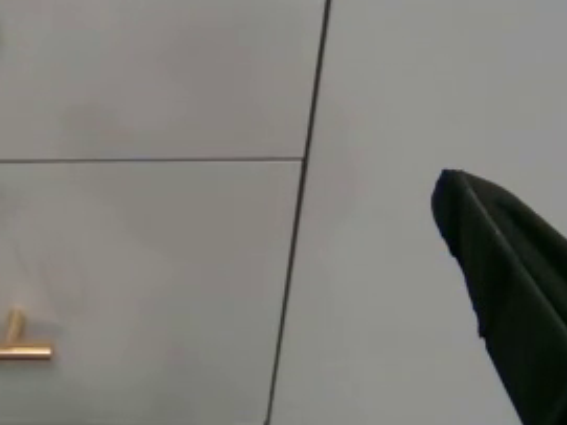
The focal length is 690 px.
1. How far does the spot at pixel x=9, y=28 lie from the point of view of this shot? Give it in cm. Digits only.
25.9
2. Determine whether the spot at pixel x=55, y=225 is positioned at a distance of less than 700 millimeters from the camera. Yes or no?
yes
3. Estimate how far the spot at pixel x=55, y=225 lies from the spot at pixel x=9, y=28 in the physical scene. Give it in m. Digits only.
0.112
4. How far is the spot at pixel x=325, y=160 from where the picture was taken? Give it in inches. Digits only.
13.4
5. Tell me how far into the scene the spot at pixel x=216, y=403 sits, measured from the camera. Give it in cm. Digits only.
47.3
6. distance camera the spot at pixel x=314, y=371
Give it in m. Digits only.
0.463
